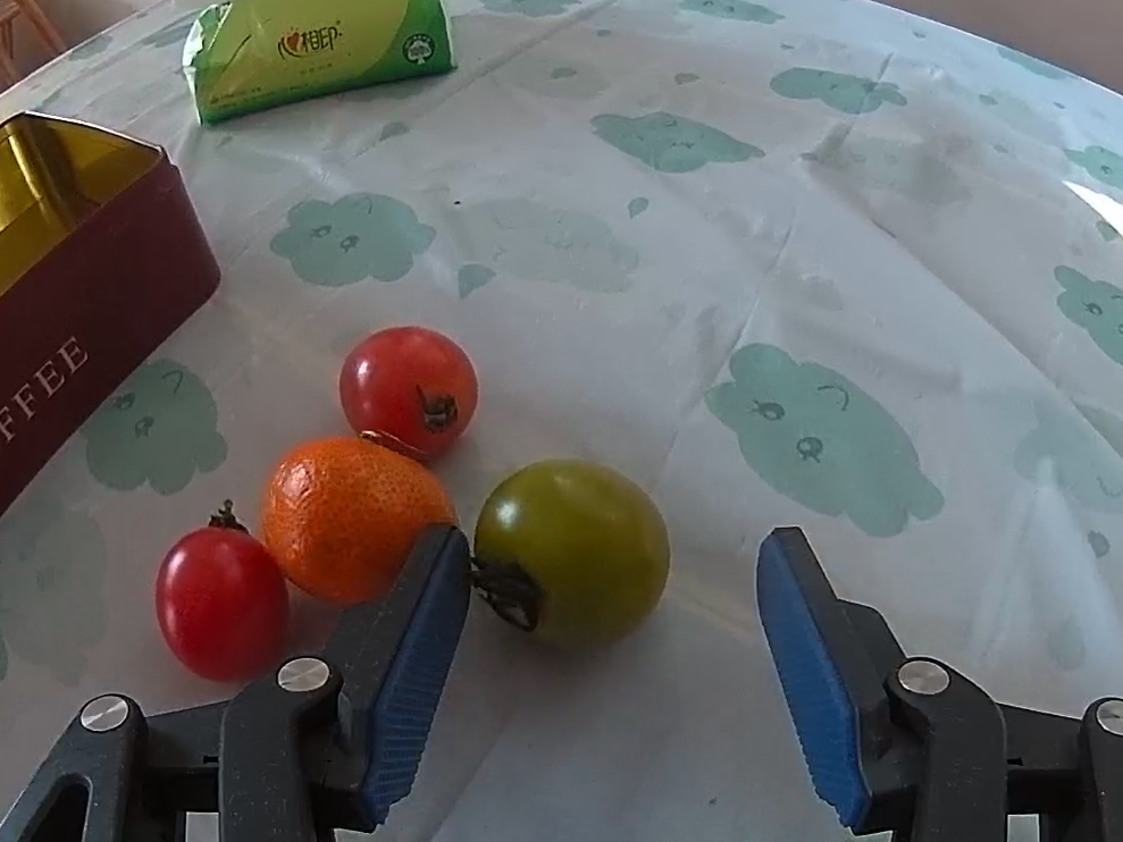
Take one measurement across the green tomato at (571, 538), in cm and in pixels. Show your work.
Real size ≈ 3.3 cm
Edges: (571, 460), (571, 645)
Apparent size = 645 − 460 = 185 px
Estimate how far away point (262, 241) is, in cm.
22.7
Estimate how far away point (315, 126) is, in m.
0.285
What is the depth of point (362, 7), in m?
0.278
